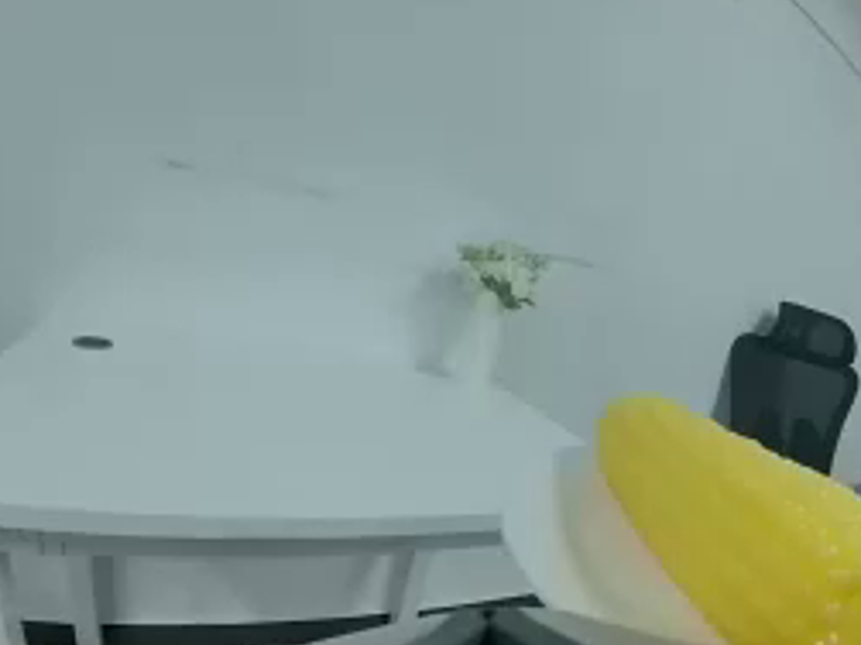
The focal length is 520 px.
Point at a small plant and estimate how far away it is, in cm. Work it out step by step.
Position in the image: (512, 269)
Endpoints: (457, 253), (536, 286)
Apparent span = sqrt((536 - 457)^2 + (286 - 253)^2) = 86 px
Real span ≈ 17.4 cm
Distance from the camera = focal length * real span / apparent span = 520 * 17.4 / 86 = 105.2 cm
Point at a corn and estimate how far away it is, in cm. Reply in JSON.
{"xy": [838, 591], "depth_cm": 10.3}
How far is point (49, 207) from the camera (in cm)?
74.9
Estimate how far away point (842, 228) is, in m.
1.904
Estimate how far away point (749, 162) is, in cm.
152.2
